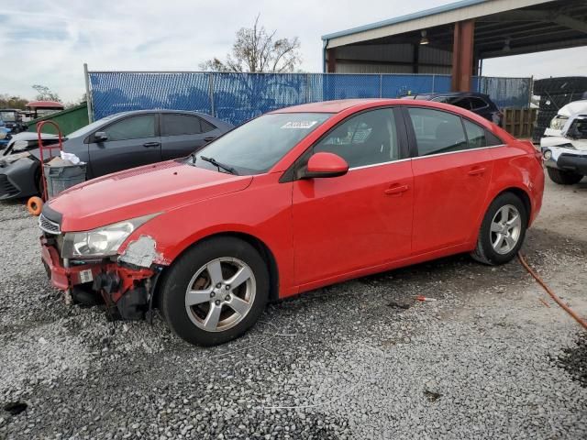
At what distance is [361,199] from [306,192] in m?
0.46

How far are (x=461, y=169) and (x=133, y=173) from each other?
2702 mm

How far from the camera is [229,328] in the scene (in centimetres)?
311

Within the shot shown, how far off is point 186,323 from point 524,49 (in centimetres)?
3088

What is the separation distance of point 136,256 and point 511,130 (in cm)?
1953

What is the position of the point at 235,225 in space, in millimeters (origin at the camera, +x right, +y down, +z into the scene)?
(-363, 31, 2992)

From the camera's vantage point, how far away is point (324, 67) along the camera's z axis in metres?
24.7

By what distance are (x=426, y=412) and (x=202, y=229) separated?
63.0 inches

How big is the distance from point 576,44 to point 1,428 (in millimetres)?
31167

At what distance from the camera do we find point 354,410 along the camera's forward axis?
247 cm

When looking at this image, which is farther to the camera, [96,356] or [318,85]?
[318,85]

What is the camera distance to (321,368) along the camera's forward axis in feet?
9.36

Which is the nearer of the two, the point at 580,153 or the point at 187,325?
the point at 187,325

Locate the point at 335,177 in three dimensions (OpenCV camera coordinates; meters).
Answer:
(0.29, -0.30, 3.37)

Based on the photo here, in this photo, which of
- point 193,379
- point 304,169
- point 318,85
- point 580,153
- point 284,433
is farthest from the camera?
point 318,85

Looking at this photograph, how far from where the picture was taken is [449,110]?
13.9 feet

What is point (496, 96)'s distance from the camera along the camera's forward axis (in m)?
20.4

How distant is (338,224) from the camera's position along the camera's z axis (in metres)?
3.40

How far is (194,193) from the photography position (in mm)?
3006

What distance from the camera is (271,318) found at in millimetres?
3510

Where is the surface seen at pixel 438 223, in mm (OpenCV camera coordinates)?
(1199, 26, 3955)

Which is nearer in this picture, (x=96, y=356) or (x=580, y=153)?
(x=96, y=356)

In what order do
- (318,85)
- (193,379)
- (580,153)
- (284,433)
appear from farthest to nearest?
(318,85) → (580,153) → (193,379) → (284,433)
